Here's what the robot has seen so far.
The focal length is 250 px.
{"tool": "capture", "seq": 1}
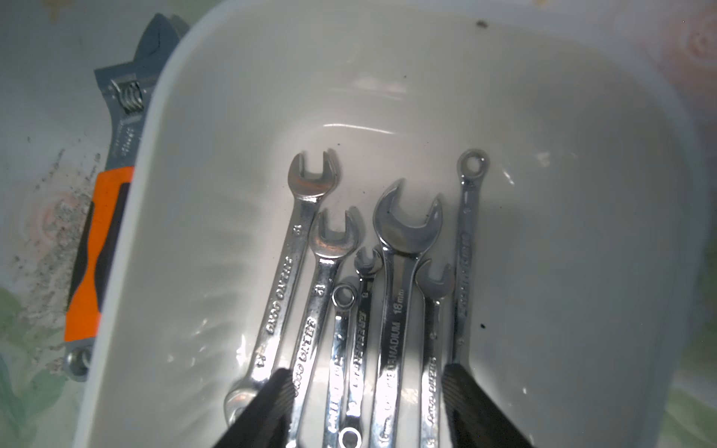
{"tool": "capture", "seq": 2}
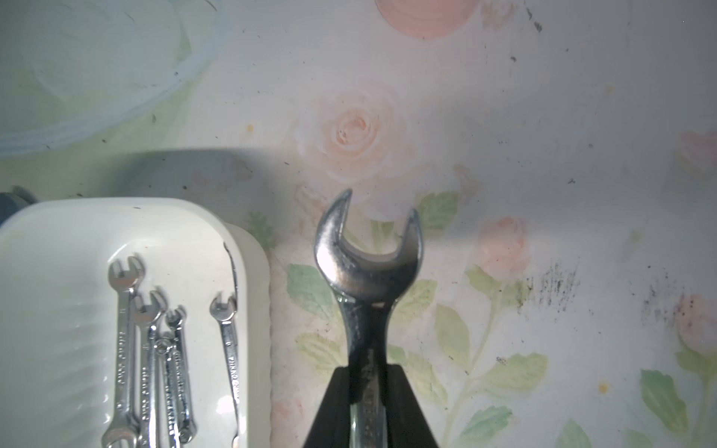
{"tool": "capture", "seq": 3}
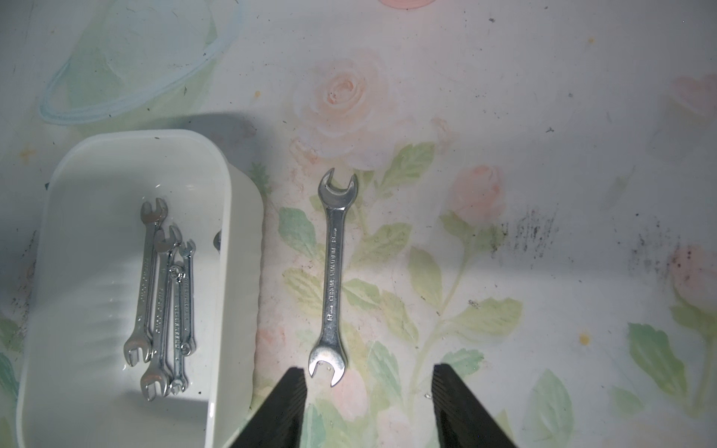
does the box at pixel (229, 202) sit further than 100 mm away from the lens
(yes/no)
Yes.
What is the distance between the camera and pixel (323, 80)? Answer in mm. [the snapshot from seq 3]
The depth is 247 mm.
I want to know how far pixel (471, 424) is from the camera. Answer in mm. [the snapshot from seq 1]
Roughly 70 mm.
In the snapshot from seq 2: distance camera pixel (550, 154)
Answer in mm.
Estimated at 208 mm.
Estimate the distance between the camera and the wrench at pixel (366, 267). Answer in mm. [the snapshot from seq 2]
About 94 mm from the camera.
